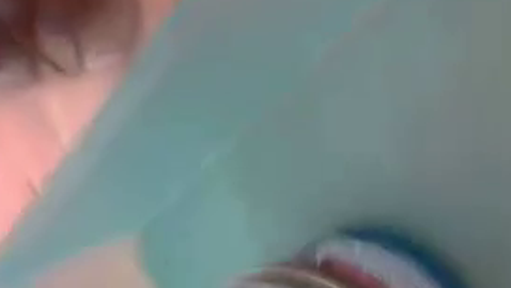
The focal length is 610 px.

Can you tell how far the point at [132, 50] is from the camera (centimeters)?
25.0 cm.
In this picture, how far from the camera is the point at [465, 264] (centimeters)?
18.0 cm.
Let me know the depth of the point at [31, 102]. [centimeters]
30.4 cm.
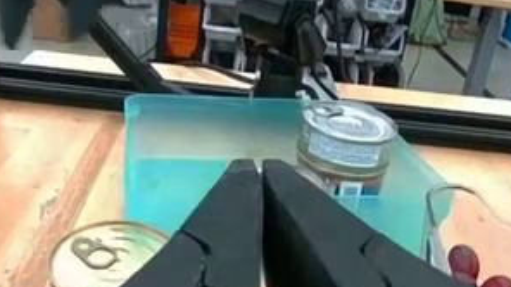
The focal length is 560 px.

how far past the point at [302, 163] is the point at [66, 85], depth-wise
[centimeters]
17.3 cm.
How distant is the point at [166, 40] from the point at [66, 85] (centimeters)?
204.0 cm.
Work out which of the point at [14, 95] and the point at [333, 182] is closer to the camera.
The point at [333, 182].
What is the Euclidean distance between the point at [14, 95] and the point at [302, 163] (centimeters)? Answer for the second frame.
36.9 cm.
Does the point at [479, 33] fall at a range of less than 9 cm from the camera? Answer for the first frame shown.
No.
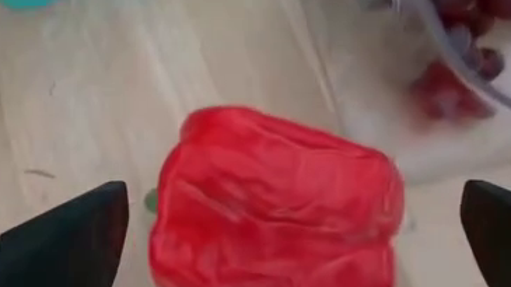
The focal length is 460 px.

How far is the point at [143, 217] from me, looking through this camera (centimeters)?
18.9 cm.
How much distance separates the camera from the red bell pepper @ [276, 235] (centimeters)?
12.7 cm.
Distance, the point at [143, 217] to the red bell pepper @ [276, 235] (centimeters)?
8.1 cm.
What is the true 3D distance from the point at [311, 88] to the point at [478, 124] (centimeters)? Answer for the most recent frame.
8.0 cm.
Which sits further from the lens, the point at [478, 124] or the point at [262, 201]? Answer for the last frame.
The point at [478, 124].
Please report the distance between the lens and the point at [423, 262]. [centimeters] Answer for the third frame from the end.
18.0 cm.
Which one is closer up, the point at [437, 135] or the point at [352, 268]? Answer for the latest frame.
The point at [352, 268].
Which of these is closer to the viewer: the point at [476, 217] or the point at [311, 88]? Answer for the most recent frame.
The point at [476, 217].
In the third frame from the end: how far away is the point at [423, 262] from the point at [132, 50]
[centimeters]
13.8 cm.
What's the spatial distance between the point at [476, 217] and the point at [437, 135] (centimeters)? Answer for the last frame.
11.6 cm.
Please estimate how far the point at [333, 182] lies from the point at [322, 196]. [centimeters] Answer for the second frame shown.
39.8 cm.
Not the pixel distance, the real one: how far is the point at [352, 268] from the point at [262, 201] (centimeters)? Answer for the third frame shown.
3.1 cm.
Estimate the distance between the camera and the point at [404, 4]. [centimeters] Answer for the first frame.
17.1 cm.
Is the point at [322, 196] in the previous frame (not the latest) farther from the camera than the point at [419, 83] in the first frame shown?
No.
